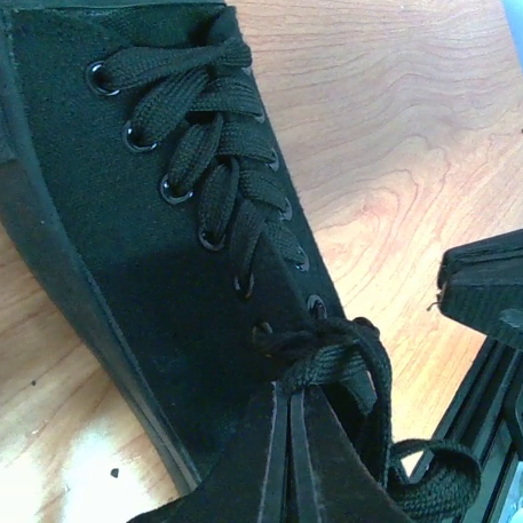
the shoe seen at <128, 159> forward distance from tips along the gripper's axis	4.5 cm
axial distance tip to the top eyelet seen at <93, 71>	5.0 cm
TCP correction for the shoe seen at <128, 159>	left 4.3 cm / up 4.3 cm
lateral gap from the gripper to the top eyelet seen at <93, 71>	left 5.1 cm
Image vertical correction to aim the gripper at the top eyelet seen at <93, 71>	up
